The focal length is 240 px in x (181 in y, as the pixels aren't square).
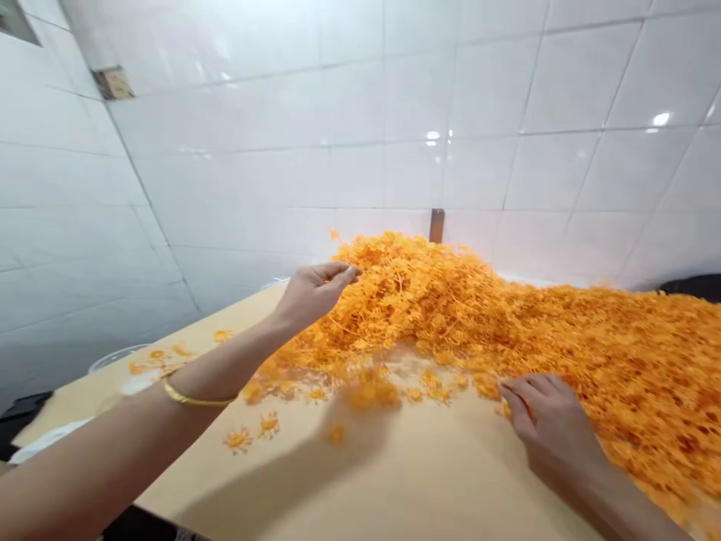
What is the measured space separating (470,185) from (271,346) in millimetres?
599

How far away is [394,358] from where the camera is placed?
0.401m

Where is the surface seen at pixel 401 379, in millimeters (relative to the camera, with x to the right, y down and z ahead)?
(66, 224, 359)

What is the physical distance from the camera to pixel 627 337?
0.299 metres

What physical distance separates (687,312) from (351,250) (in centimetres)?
60.6

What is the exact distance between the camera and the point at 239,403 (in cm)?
34.0

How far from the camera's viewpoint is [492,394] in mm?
313

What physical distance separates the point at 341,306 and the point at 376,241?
187mm

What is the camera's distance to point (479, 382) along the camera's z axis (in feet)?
1.088

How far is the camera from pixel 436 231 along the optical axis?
23.74 inches

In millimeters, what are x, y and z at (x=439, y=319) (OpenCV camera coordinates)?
(138, 112, 392)

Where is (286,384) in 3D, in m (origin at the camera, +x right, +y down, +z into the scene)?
(-0.106, 0.222, 0.361)

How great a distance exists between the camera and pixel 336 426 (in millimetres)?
293

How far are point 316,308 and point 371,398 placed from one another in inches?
7.58

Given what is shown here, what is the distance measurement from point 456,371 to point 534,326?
19.9cm

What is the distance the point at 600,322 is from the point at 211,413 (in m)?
0.569

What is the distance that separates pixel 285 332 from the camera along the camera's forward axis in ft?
0.739

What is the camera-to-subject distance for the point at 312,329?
0.380 m
